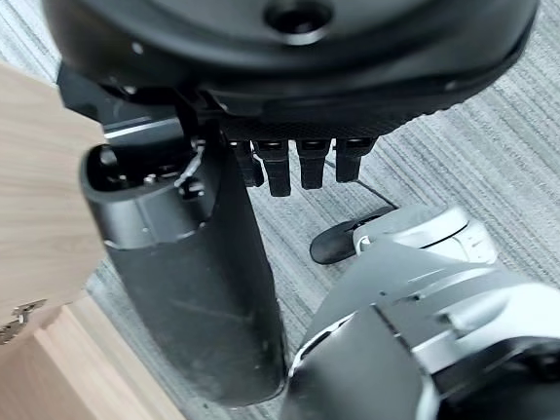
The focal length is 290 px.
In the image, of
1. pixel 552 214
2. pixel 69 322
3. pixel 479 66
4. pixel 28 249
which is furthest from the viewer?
pixel 69 322

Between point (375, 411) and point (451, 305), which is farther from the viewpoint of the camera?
point (451, 305)

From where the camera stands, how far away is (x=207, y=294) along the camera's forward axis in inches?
3.19

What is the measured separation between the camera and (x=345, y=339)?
0.451 ft

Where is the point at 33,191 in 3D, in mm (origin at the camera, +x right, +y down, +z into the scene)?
(-347, -26, 417)

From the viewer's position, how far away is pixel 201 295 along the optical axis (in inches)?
3.17

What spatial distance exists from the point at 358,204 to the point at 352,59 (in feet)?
1.965

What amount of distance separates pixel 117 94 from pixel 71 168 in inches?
18.83

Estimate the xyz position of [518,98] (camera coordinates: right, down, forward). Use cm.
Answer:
(46.1, -21.4, 56.6)

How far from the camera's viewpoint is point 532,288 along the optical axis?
0.109 m

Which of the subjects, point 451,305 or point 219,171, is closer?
point 219,171

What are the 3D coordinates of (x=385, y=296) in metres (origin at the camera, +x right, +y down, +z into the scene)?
(0.062, 0.051, 0.171)

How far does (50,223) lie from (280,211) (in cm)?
41.4

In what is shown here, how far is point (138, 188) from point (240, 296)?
4.1 cm

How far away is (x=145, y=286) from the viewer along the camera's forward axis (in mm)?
77

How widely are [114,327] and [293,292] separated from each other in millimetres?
464

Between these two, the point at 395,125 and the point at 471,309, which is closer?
the point at 395,125

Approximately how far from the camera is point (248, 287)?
8.8cm

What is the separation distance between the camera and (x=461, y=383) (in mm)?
83

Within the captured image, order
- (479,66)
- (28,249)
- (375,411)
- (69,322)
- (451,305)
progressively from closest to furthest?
(479,66) < (375,411) < (451,305) < (28,249) < (69,322)

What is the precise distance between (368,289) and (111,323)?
0.761m

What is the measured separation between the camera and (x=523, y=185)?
570mm

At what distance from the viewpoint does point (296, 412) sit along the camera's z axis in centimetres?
12.3
